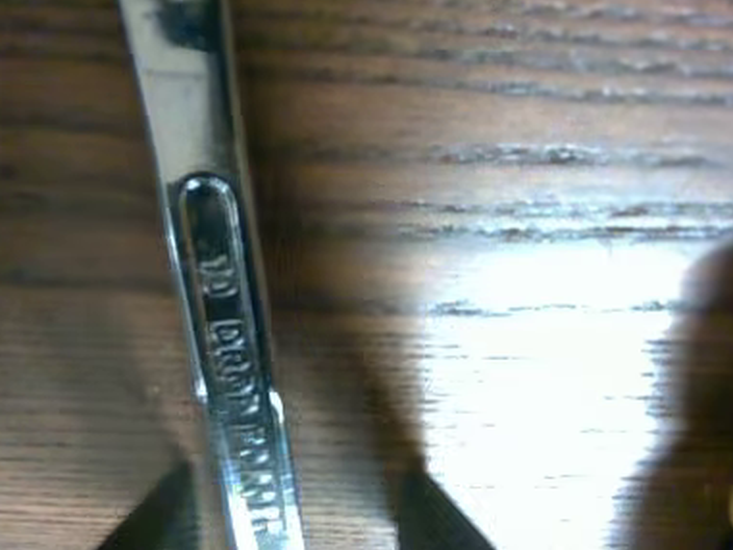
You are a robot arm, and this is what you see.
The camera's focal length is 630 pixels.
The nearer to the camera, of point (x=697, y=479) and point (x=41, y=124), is point (x=41, y=124).
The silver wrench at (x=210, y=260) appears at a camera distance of 74 mm.
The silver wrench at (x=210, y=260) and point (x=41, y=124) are 25 mm apart.
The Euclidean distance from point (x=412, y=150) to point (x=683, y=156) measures 31 mm.
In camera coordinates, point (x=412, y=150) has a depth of 73 mm.
